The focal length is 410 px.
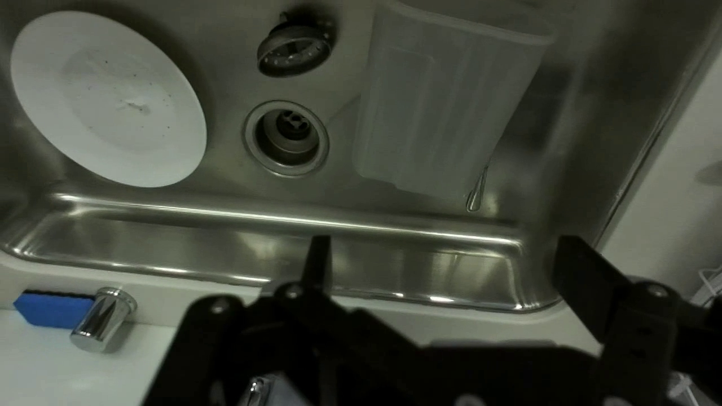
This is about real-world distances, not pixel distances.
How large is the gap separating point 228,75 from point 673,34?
1.514ft

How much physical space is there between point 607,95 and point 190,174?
515 millimetres

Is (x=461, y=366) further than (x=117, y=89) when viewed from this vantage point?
No

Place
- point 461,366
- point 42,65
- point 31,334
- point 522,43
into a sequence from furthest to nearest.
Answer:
point 31,334, point 42,65, point 522,43, point 461,366

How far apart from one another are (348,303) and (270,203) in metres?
0.192

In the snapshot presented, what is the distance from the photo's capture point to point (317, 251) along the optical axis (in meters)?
0.141

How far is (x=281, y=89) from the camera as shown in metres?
0.497

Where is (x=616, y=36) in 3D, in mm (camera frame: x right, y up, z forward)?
(250, 167, 411)

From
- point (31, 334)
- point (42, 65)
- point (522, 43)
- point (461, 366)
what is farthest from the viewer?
point (31, 334)

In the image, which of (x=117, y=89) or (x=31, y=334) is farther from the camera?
(x=31, y=334)

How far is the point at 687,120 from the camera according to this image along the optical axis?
1.202ft

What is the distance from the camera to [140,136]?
21.49 inches

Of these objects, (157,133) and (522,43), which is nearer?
(522,43)

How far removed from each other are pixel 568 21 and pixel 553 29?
3.5cm

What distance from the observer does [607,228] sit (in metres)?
0.448

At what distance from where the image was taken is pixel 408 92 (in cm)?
40.3

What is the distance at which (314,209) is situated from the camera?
60.1 cm

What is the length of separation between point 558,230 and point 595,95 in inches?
6.83

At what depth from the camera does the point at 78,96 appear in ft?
1.693

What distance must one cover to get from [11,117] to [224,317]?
1.996ft

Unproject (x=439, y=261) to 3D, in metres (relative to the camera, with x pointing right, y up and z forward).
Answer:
(0.103, -0.078, 0.570)

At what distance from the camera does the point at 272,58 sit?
0.446 m

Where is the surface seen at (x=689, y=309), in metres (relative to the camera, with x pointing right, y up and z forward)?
(0.090, -0.029, 0.115)
